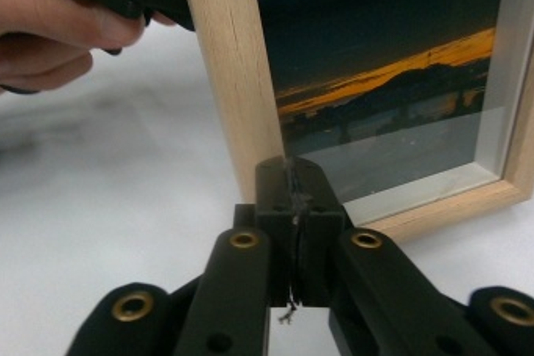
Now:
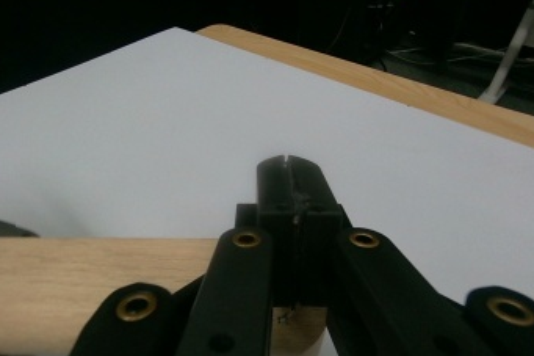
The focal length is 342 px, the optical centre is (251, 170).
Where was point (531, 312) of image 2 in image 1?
on the gripper
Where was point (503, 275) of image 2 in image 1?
out of view
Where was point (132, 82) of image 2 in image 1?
out of view
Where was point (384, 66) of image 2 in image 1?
out of view
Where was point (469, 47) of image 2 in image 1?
out of view
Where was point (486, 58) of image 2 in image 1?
out of view
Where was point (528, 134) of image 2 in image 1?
out of view
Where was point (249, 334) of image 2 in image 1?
on the gripper
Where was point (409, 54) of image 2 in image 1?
out of view
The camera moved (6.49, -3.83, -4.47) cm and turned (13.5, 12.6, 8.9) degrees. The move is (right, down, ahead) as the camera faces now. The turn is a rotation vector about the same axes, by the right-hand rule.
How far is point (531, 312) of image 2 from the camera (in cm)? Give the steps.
Match in image 1: it moves with the camera, so can't triangulate
Estimated depth: about 5.2 cm
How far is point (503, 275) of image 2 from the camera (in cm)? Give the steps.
Match in image 1: out of view, so can't triangulate
Estimated depth: about 22.0 cm
